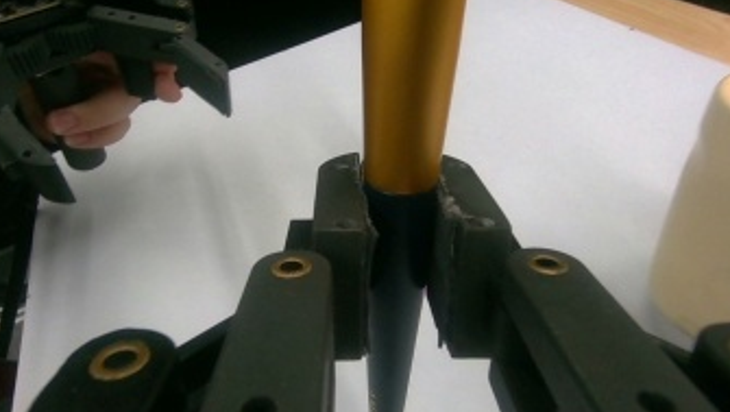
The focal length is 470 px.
1. How much distance separates the camera from the spot at (356, 97)? A rough figure will do. Use a full sentence.
The spot at (356, 97) has a depth from the camera of 40 centimeters.
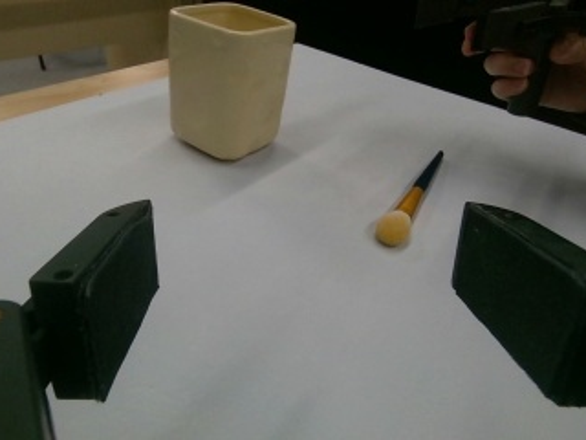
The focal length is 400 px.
2. How much distance separates the camera from the spot at (326, 417)? A rough figure will do. Use a full sentence.
The spot at (326, 417) has a depth from the camera of 19 centimeters.
